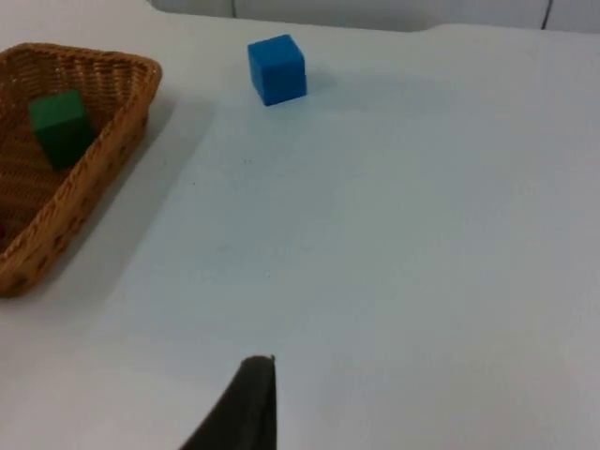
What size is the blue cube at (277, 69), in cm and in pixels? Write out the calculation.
Physical size ~ 6.5 cm
Endpoints: (269, 39), (286, 99)
Size in the image = sqrt((286 - 269)**2 + (99 - 39)**2) = 62 px
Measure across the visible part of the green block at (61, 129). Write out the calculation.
Physical size ~ 5.0 cm
Endpoints: (37, 139), (89, 119)
Size in the image = sqrt((89 - 37)**2 + (139 - 119)**2) = 56 px
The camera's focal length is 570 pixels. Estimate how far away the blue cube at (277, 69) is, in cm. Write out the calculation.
Depth = focal length * physical size / size in the image = 570 * 6.5 / 62 = 59.8 cm
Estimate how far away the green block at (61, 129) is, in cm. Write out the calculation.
Depth = focal length * physical size / size in the image = 570 * 5.0 / 56 = 50.9 cm
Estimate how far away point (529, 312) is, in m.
0.442
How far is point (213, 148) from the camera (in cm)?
59.1
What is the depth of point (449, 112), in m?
0.603
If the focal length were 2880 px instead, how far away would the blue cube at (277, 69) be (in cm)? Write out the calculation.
Depth = focal length * physical size / size in the image = 2880 * 6.5 / 62 = 301.9 cm
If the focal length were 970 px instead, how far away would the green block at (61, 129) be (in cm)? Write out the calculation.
Depth = focal length * physical size / size in the image = 970 * 5.0 / 56 = 86.6 cm
